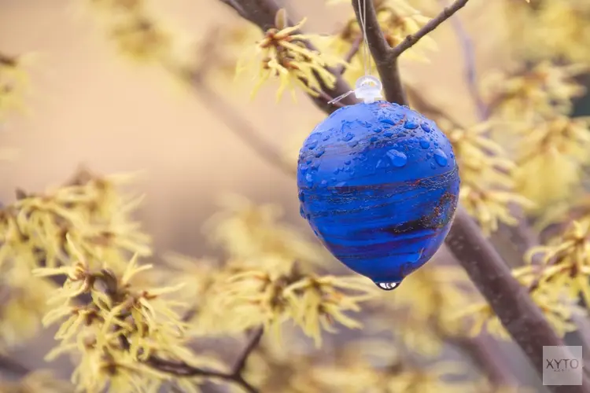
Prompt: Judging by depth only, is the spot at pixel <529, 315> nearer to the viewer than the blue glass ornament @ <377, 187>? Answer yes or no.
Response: No.

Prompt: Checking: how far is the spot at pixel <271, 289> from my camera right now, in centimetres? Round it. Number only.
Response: 40

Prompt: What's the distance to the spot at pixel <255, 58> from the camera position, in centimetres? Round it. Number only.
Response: 36

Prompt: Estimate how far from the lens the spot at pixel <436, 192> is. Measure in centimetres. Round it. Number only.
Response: 32

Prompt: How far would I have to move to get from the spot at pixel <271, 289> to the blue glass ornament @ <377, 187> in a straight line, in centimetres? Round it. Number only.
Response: 10

